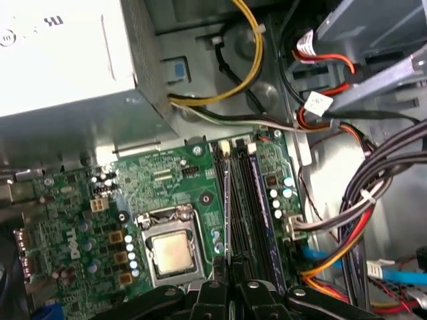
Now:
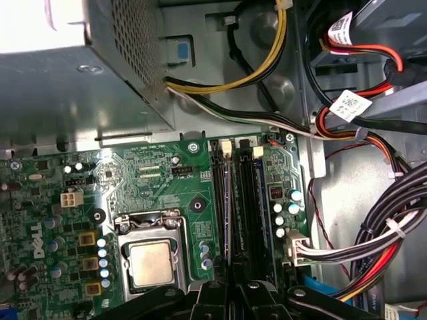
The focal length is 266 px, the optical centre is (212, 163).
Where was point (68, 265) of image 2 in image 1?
[101, 262]
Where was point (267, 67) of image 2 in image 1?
[252, 78]
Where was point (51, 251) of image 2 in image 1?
[86, 250]
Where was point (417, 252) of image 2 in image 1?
[397, 220]
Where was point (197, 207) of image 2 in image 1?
[206, 200]
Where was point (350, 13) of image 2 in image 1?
[311, 31]
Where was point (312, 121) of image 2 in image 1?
[294, 117]
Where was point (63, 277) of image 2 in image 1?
[98, 272]
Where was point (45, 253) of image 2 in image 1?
[80, 253]
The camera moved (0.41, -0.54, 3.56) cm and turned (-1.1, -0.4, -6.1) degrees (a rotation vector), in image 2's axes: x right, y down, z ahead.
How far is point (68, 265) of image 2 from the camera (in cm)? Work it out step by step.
Same point in image 1: (101, 262)
Lens distortion: small
With the camera's turn undone = (101, 262) rotated by (1.1, 0.4, 6.1) degrees = (94, 244)
Disparity in x = 94 - 68 = 26 px
Pixels from centre = 94 - 212 = -118 px
Depth = (focal length × move right - pixels from centre × move ahead) / disparity = (266 × 0.41 - (-118) × 3.56) / 26 = (109.06 - (-420.08)) / 26 = 529.14 / 26 = 20.4 cm
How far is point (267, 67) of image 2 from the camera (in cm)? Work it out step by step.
Same point in image 1: (252, 78)
Lens distortion: small
With the camera's turn undone = (252, 78) rotated by (1.1, 0.4, 6.1) degrees = (263, 77)
Disparity in y = 77 - 67 = 10 px
Pixels from centre = 77 - 163 = -86 px
Depth = (focal length × move down - pixels from centre × move ahead) / disparity = (266 × (-0.54) - (-86) × 3.56) / 10 = (-143.64 - (-306.16)) / 10 = 162.52 / 10 = 16.3 cm
